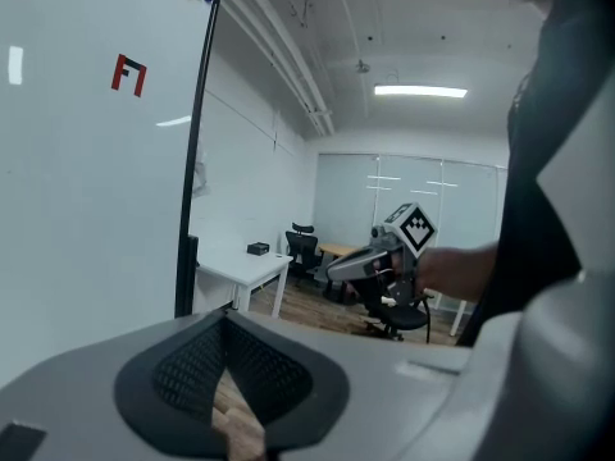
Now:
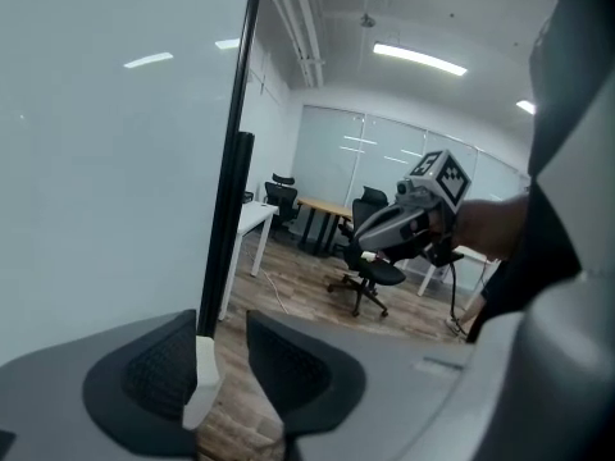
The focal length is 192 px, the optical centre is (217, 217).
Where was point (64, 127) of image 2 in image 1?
[104, 258]
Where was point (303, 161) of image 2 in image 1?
[322, 208]
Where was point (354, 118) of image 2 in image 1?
[369, 159]
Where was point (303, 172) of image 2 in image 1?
[323, 219]
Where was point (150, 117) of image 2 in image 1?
[133, 247]
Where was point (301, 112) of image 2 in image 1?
[317, 160]
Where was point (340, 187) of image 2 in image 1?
[361, 230]
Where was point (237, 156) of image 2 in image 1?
[186, 249]
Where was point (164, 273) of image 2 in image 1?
[144, 307]
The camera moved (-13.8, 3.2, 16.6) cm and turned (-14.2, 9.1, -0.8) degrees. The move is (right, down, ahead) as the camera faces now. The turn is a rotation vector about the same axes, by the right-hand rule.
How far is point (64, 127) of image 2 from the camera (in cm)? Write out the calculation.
In image 1: (104, 258)
Lens distortion: too large to triangulate
Depth by eye ≈ 6.2 cm
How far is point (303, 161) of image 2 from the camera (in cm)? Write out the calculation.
In image 1: (322, 208)
Lens distortion: too large to triangulate
Depth by eye ≈ 332.1 cm
